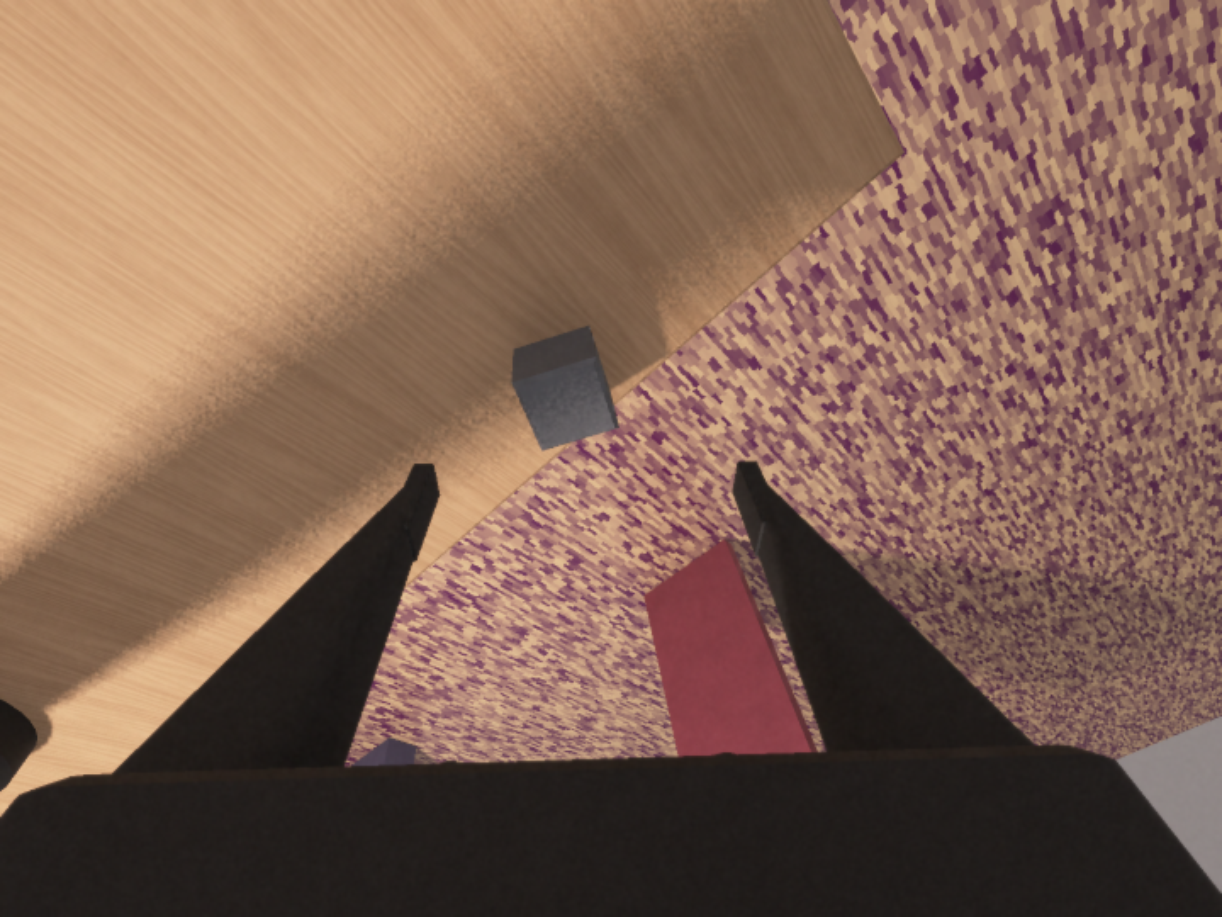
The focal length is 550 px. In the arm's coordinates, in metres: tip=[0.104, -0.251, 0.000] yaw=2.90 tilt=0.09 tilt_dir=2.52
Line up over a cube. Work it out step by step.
Cube: at (564, 388)
Spot straight below the gripper: (579, 422)
Offset right in the picture: about -0.005 m
Offset up in the picture: about 0.013 m
Picture right, in the arm's axes = (cos(yaw), sin(yaw)) = (cos(2.90), sin(2.90)) = (-0.971, 0.239)
Picture up, in the arm's axes = (-sin(yaw), cos(yaw)) = (-0.239, -0.971)
Move = offset right * picture right + offset up * picture up = -0.005 * (-0.971, 0.239) + 0.013 * (-0.239, -0.971) = (0.002, -0.014) m
New position = tip + move = (0.104, -0.251) + (0.002, -0.014) = (0.106, -0.265) m
Length of the move = sqrt(0.002^2 + (-0.014)^2) = 0.014 m
Lined up already (within 0.02 m)? 0.014 < 0.02, so yes
